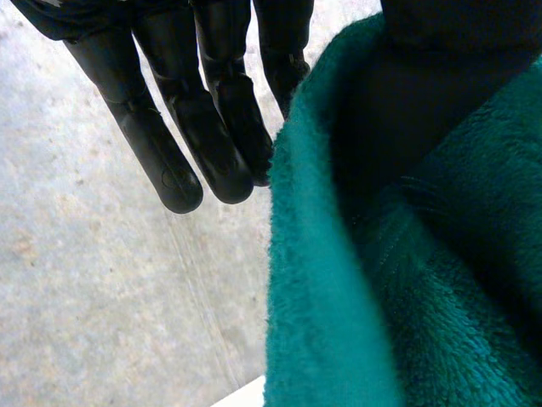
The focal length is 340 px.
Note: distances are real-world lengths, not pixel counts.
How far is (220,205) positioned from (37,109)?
0.38m

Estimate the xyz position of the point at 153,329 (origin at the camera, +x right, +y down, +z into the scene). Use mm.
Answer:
(-221, 237, 624)

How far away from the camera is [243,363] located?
0.68 meters

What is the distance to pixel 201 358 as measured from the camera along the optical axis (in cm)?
65.1

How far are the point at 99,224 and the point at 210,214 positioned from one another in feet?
0.68

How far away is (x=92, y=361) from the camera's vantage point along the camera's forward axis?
22.76 inches

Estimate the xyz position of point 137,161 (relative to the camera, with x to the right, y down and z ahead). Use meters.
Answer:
(-0.262, -0.083, 0.653)

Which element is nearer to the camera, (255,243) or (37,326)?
(37,326)

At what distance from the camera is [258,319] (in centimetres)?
70.7

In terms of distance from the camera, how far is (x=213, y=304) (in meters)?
0.67

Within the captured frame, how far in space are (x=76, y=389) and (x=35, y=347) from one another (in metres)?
0.10

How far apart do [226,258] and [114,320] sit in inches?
9.30

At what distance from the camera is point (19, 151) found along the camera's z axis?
57.5 cm

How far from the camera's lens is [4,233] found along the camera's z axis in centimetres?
55.3

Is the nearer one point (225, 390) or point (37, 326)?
point (37, 326)

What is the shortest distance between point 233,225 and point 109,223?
0.24m

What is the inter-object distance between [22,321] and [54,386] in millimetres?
123

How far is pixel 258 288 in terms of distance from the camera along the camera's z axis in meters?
0.72

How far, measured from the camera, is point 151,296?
24.81 inches

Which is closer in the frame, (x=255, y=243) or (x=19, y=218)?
(x=19, y=218)

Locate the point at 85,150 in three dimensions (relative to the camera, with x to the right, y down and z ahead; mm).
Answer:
(-345, -99, 618)
